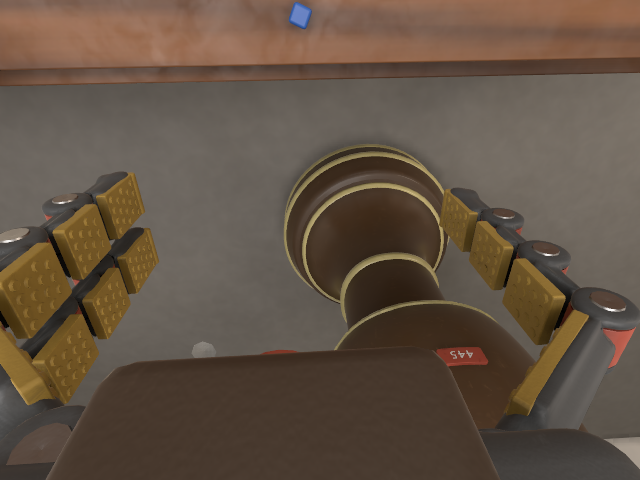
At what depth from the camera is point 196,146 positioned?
1.150 meters

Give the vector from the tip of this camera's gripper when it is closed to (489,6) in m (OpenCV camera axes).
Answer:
(0.171, -0.208, 0.182)

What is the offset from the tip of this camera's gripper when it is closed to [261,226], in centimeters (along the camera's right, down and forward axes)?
(-19.5, -3.5, 112.8)

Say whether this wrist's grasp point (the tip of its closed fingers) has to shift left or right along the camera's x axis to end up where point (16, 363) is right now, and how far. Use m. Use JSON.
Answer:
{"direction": "left", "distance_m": 0.043}

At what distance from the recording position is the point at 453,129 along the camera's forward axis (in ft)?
3.824

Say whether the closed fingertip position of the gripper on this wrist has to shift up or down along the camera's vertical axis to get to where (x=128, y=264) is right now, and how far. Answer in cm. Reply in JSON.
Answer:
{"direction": "down", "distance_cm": 2.2}

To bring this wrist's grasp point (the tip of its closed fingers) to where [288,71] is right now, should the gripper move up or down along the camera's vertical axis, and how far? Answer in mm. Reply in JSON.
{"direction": "up", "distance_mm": 180}

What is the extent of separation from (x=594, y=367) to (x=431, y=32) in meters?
0.361

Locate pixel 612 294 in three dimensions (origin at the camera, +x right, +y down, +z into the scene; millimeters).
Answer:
(76, 14, 97)

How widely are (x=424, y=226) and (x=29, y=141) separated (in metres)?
1.204

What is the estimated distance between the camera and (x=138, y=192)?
0.156m

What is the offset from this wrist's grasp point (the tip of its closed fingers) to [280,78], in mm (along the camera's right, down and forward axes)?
(-35, -174, 258)

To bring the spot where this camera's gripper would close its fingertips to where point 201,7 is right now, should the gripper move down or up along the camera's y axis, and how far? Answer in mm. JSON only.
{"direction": "up", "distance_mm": 200}

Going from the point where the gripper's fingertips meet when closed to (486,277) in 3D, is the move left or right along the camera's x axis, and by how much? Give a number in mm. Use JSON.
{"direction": "right", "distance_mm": 70}

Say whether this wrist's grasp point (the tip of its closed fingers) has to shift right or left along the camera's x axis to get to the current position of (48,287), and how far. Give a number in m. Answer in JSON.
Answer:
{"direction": "left", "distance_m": 0.064}

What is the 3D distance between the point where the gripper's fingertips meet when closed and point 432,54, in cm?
29.0

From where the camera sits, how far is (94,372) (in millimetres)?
1596

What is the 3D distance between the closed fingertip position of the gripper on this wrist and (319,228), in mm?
887

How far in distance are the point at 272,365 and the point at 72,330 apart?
0.107 metres

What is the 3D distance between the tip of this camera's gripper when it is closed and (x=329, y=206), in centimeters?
87.4
